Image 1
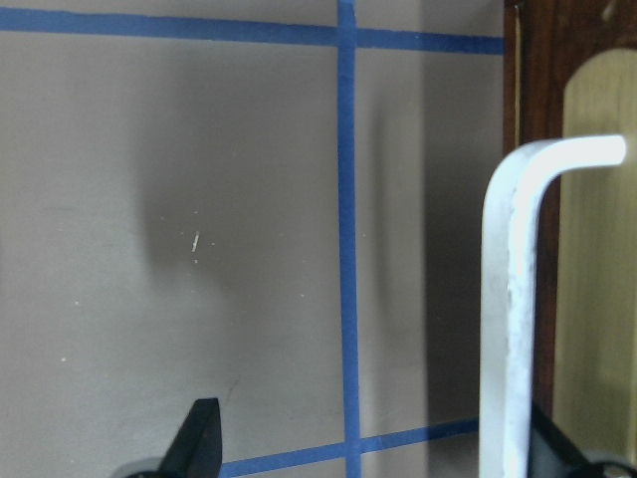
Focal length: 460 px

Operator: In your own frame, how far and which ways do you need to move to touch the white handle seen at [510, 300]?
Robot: 45 mm to the right, 42 mm up and 16 mm back.
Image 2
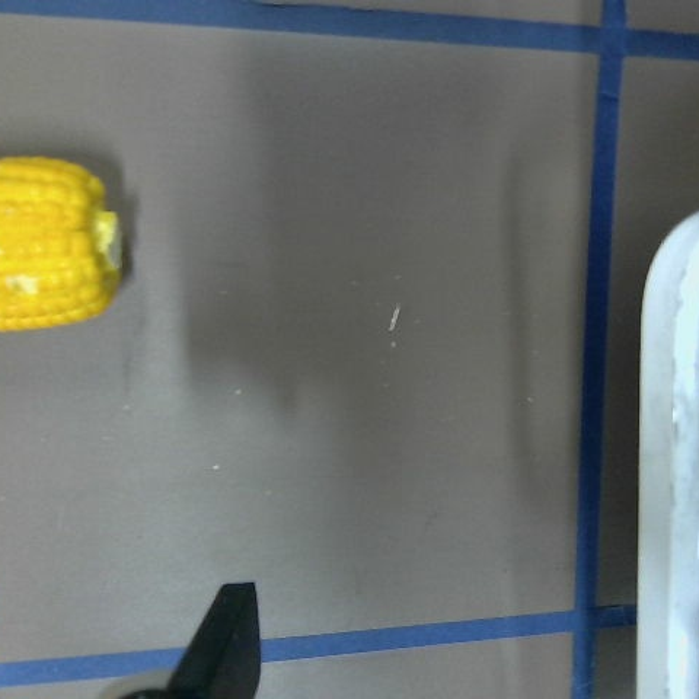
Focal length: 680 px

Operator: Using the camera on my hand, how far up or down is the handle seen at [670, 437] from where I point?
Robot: Approximately 42 mm up.
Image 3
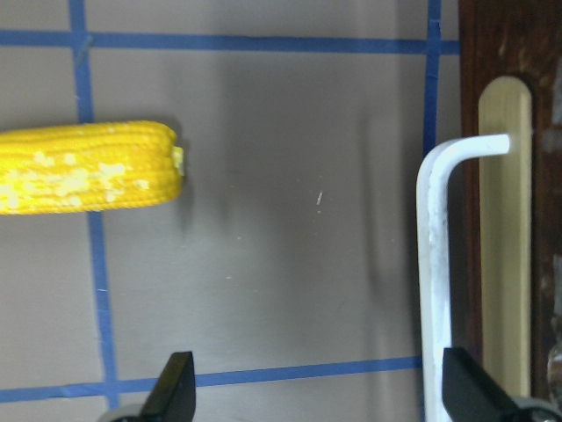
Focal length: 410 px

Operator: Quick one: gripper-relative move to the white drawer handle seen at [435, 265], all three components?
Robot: 47 mm to the right, 37 mm up and 3 mm forward in the gripper frame.
